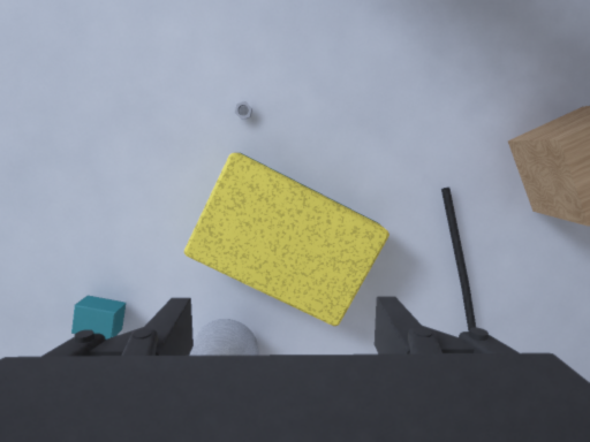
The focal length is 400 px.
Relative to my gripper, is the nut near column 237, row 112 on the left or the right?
left
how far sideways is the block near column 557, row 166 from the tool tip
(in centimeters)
15.0 cm right
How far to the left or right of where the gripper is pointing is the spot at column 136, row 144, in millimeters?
94 mm left
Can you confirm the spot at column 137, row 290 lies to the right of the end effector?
no
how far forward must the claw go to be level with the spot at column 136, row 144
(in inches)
5.2 in
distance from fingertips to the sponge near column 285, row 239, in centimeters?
10.5 cm
